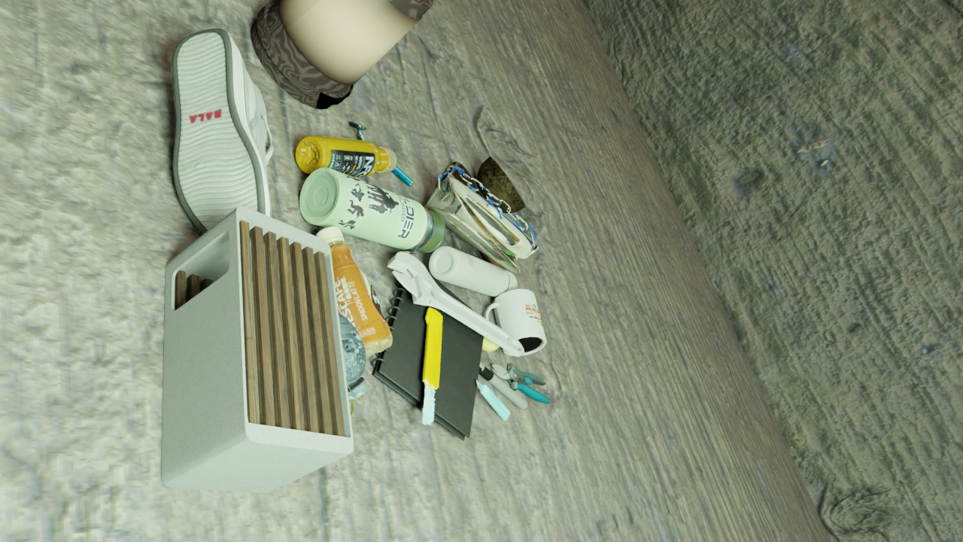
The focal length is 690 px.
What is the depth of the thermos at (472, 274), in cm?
112.9
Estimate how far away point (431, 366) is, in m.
0.905
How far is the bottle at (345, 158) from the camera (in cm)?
100.4
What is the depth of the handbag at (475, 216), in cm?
110.6
